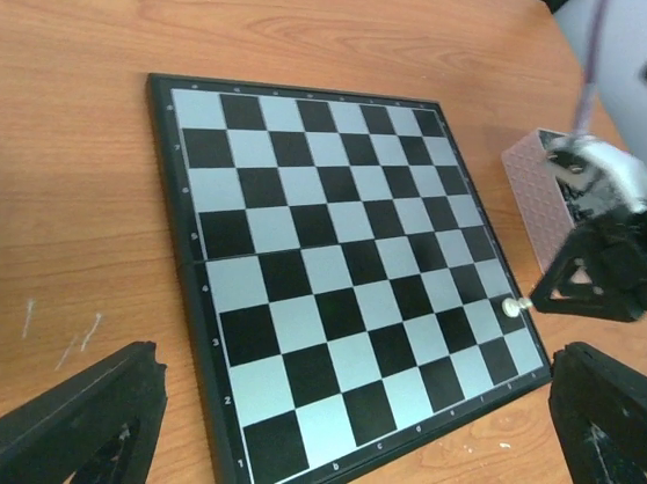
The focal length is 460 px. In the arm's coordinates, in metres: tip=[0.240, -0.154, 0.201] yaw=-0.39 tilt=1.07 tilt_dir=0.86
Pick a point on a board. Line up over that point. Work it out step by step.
Board: at (322, 264)
Going straight down, the gripper lands at: (176, 438)
Gap right in the image ≈ 0.072 m
Gap up in the image ≈ 0.110 m
Image right, in the arm's axes = (cos(yaw), sin(yaw)) = (cos(-0.39), sin(-0.39)) = (0.925, -0.380)
Image up, in the arm's axes = (-sin(yaw), cos(yaw)) = (0.380, 0.925)
Move = gap right × image right + gap up × image up = 0.072 × (0.925, -0.380) + 0.110 × (0.380, 0.925) = (0.108, 0.074) m
Goal = tip + move = (0.240, -0.154) + (0.108, 0.074) = (0.348, -0.080) m
Length of the move = √(0.108² + 0.074²) = 0.131 m
Already lined up (within 0.02 m)? 0.131 ≥ 0.02, so no
